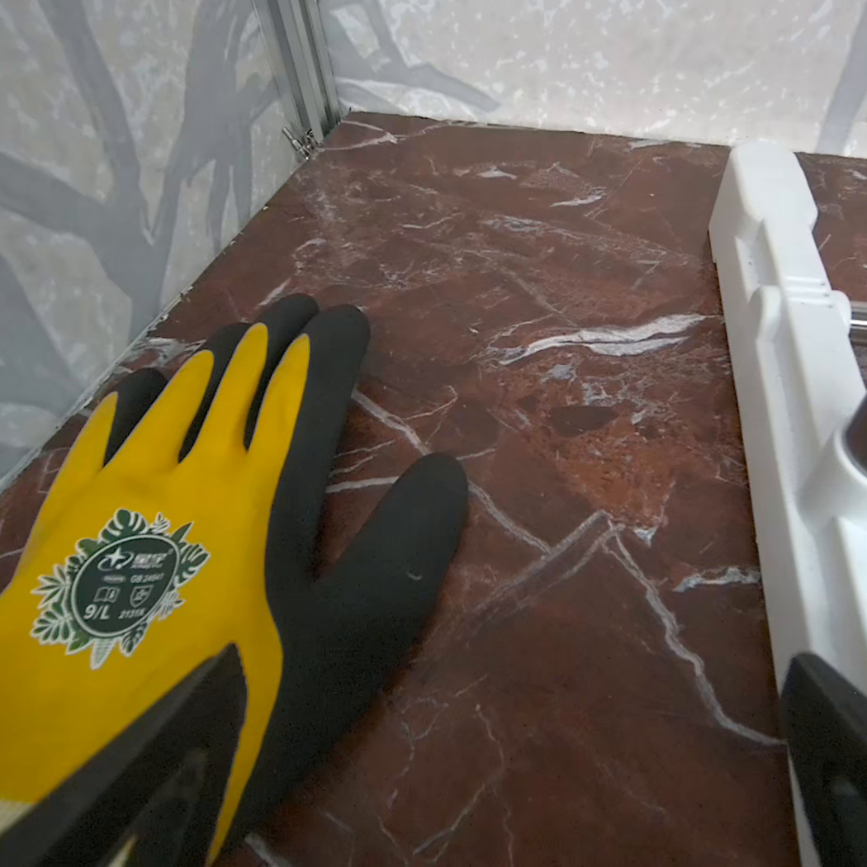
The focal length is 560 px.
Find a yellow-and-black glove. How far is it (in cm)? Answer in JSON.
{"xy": [164, 575], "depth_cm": 15.6}
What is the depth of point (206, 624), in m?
0.143
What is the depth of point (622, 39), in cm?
38.0
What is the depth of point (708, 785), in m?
0.146
